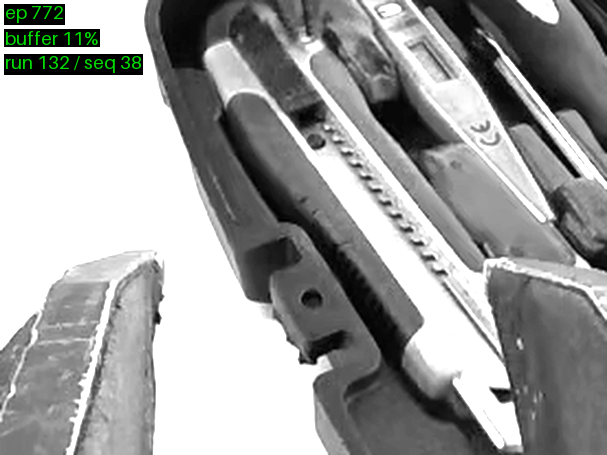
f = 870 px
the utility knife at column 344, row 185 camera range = 0.219m
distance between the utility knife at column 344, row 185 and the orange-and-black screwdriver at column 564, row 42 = 0.087m
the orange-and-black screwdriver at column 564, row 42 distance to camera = 0.258m
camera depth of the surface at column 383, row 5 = 0.264m
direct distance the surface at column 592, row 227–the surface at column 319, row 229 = 0.068m
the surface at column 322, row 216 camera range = 0.212m
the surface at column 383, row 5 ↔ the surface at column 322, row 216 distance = 0.084m
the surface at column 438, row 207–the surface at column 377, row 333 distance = 0.038m
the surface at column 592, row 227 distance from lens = 0.219m
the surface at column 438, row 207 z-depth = 0.217m
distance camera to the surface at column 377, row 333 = 0.199m
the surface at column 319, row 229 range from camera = 0.211m
